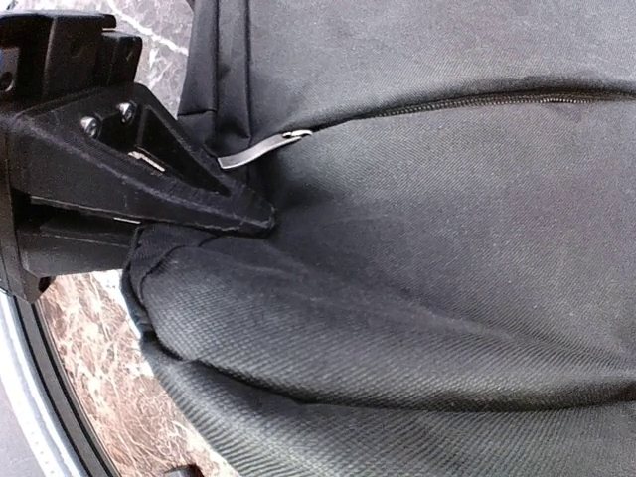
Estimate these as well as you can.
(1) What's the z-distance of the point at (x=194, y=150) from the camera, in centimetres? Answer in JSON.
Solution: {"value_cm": 11.0}
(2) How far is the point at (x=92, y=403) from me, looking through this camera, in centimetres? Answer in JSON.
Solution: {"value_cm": 20.8}
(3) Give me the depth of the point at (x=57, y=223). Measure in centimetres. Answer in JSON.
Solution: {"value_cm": 8.4}
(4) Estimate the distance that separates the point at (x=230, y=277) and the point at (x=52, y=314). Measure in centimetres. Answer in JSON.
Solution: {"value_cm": 25.4}
